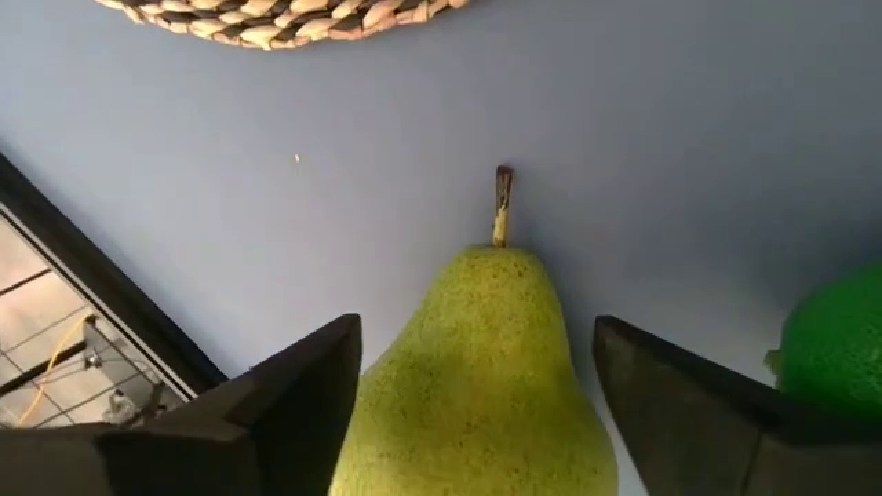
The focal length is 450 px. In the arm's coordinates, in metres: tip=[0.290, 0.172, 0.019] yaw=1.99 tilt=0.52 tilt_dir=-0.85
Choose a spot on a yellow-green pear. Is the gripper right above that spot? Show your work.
Yellow-green pear: at (481, 372)
Spot straight below the gripper: (485, 330)
Error right in the picture ≈ 0.006 m
Error up in the picture ≈ 0.004 m
Picture right, in the arm's axes = (cos(yaw), sin(yaw)) = (cos(1.99), sin(1.99)) = (-0.407, 0.913)
Picture up, in the arm's axes = (-sin(yaw), cos(yaw)) = (-0.913, -0.407)
Move = error right × picture right + error up × picture up = 0.006 × (-0.407, 0.913) + 0.004 × (-0.913, -0.407) = (-0.006, 0.004) m
Target = tip + move = (0.290, 0.172) + (-0.006, 0.004) = (0.284, 0.176) m
Distance to move = √((-0.006)² + 0.004²) = 0.007 m
Lined up (within 0.02 m)? 0.007 < 0.02, so yes
